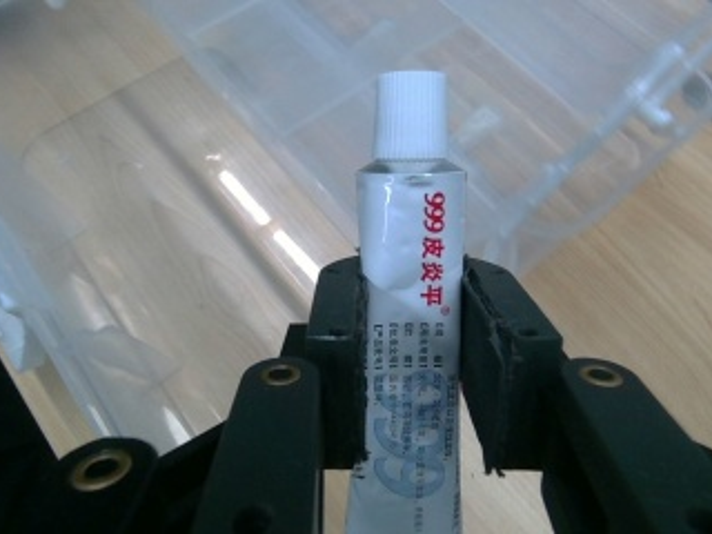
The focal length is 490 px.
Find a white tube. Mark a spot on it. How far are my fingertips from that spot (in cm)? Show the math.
Where the fingertips would meet: at (406, 294), depth ≈ 11.2 cm
White tube: at (403, 483), depth ≈ 9.6 cm
Ahead = object depth − fingertip depth = 9.6 − 11.2 = -1.6 cm
Right of the fingertips ≈ -0.2 cm
Down from the fingertips ≈ 3.7 cm
Total distance = √(ahead² + right² + down²) = √((-1.6)² + (-0.2)² + 3.7²) = 4.0 cm
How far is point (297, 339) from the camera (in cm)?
9.0
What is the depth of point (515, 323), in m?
0.077
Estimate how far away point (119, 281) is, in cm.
31.0
